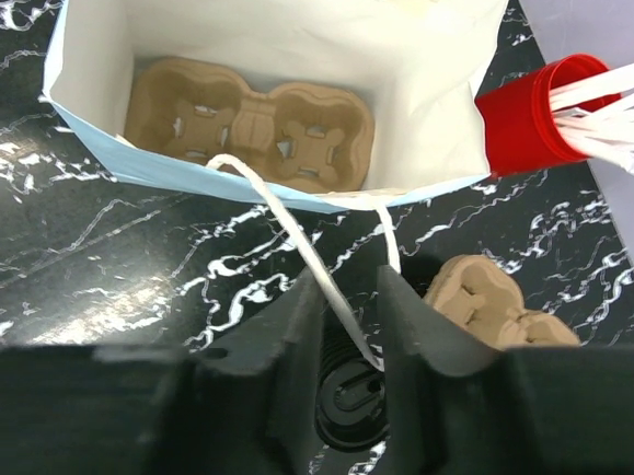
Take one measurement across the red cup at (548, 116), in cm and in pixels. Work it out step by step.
Physical size ≈ 9.6 cm
Endpoints: (538, 70), (559, 164)
Size in the image = √((559 - 538)² + (164 - 70)²) = 96 px
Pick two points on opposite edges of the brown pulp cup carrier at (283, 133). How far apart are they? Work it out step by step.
Physical size ≈ 21.2 cm
Endpoints: (131, 103), (370, 150)
Size in the image = √((370 - 131)² + (150 - 103)²) = 244 px
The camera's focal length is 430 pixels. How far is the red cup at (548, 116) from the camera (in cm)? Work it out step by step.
Distance from the camera = focal length · physical size / size in the image = 430 · 9.6 / 96 = 43.0 cm
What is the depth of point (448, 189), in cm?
22.9
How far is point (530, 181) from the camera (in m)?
0.58
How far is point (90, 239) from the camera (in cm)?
38.4
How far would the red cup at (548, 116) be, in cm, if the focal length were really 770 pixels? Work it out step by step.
Distance from the camera = focal length · physical size / size in the image = 770 · 9.6 / 96 = 77.0 cm
